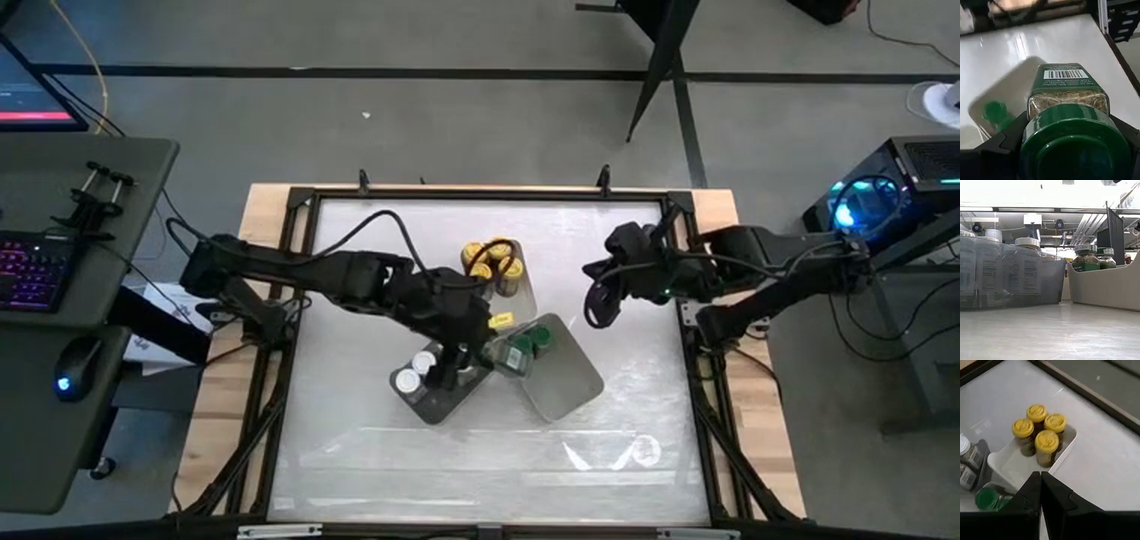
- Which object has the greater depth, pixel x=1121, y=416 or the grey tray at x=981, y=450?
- pixel x=1121, y=416
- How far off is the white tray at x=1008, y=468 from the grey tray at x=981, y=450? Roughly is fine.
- 88 mm
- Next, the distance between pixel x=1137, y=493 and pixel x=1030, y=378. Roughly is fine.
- 507 mm
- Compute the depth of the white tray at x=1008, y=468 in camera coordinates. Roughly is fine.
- 434 mm
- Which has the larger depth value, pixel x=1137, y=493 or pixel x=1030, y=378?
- pixel x=1030, y=378
